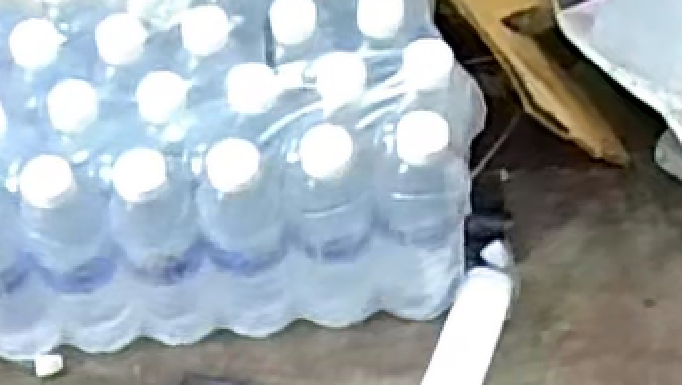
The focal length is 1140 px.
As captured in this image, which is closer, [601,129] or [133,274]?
[133,274]

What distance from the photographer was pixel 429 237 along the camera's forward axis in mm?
800

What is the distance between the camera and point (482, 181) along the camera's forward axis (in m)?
1.001

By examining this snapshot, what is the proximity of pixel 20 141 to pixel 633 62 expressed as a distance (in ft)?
1.648

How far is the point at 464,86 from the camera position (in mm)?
803

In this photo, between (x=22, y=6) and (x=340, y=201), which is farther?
(x=22, y=6)

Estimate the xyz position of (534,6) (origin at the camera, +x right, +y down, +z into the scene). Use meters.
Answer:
(0.177, -0.170, 1.078)

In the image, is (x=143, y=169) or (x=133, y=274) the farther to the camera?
(x=133, y=274)

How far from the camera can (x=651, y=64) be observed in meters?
0.974

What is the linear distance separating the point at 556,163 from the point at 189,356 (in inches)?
14.14

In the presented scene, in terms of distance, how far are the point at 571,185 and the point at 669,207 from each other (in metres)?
0.081

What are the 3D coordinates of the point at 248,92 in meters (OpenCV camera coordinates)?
(-0.064, -0.069, 0.791)

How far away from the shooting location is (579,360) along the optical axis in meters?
0.895

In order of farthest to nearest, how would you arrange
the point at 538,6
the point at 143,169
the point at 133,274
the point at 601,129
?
1. the point at 538,6
2. the point at 601,129
3. the point at 133,274
4. the point at 143,169

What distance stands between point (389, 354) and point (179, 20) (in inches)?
12.03

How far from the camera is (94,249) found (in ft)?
2.595

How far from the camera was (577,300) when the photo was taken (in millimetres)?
931

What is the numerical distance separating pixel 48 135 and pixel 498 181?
396 mm

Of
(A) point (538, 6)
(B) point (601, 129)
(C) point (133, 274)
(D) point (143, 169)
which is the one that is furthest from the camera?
(A) point (538, 6)

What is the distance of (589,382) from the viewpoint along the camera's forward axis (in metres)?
0.884

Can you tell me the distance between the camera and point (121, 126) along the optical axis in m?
0.818

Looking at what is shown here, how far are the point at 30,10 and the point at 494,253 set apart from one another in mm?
415

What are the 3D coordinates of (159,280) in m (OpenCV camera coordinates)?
(-0.131, 0.063, 0.817)
